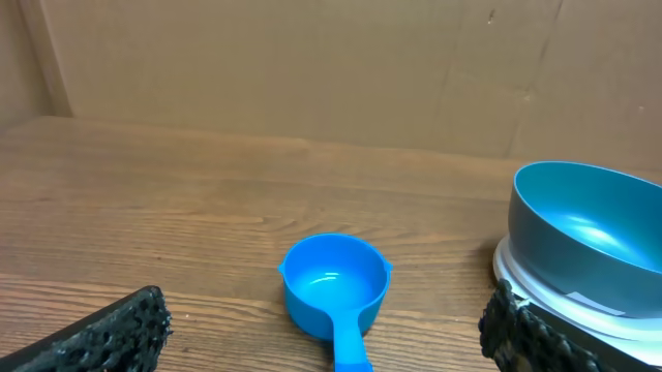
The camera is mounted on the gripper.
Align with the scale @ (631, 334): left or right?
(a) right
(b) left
a
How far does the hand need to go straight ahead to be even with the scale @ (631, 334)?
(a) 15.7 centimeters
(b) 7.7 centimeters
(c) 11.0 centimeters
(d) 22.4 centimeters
c
